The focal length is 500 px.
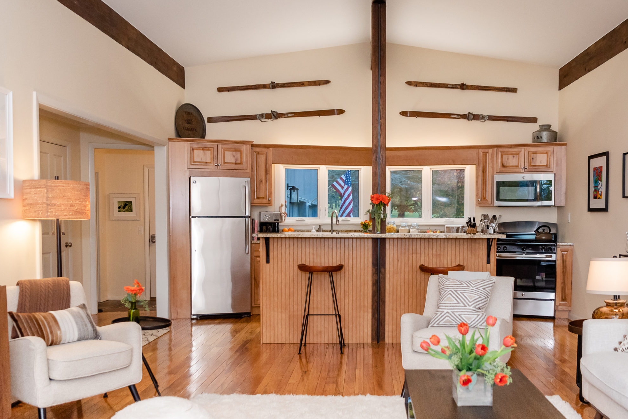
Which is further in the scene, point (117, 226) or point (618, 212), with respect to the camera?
point (117, 226)

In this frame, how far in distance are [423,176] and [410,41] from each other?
1.76 m

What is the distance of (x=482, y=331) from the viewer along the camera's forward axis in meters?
3.16

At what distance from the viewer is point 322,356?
4254 mm

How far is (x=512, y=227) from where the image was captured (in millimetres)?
6344

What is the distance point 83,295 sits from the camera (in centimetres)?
339

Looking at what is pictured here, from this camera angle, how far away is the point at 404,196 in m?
6.84

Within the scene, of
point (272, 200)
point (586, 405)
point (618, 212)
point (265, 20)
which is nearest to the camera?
point (586, 405)

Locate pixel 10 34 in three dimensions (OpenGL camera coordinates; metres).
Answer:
(-1.97, 1.13, -3.46)

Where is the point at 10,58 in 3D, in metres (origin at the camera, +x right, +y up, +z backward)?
(-1.97, 0.98, -3.46)

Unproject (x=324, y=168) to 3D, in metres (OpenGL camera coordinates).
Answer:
(0.15, 0.55, -6.86)

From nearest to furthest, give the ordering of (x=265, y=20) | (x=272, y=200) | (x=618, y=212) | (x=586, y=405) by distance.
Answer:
1. (x=586, y=405)
2. (x=618, y=212)
3. (x=265, y=20)
4. (x=272, y=200)

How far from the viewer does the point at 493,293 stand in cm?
350

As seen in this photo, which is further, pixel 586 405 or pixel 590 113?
pixel 590 113

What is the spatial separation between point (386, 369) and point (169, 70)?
14.7 ft

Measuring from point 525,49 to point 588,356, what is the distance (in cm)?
437

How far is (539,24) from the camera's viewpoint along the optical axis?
16.9ft

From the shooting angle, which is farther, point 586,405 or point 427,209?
point 427,209

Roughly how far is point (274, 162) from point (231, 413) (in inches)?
159

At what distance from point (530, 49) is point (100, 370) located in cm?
562

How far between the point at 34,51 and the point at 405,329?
322cm

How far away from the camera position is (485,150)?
6314 mm

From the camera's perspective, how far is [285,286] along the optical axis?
4.80 m
